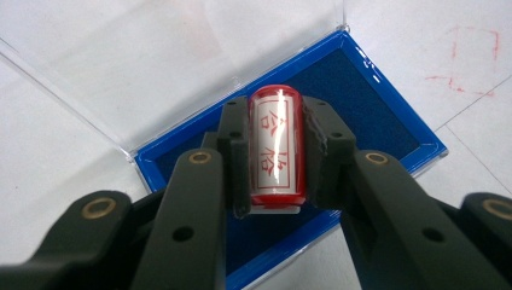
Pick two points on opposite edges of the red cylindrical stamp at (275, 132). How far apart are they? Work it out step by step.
Real size: about 4.9 cm
Edges: (273, 85), (279, 208)
Size in pixels = sqrt((279 - 273)^2 + (208 - 85)^2) = 123 px
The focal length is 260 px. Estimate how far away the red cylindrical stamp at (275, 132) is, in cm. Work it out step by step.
Depth = focal length * real size / size in pixels = 260 * 4.9 / 123 = 10.4 cm
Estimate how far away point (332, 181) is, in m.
0.087
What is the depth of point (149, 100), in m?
0.160
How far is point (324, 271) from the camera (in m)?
0.130
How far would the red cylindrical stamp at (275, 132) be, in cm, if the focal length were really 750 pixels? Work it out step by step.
Depth = focal length * real size / size in pixels = 750 * 4.9 / 123 = 29.9 cm
